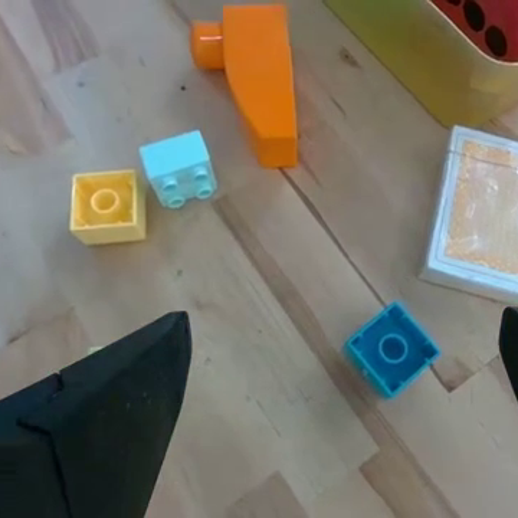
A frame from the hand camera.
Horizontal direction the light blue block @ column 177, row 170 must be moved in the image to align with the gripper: right.
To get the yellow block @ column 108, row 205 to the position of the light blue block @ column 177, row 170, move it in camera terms 3.8cm right, 1.6cm up and 0.7cm back.
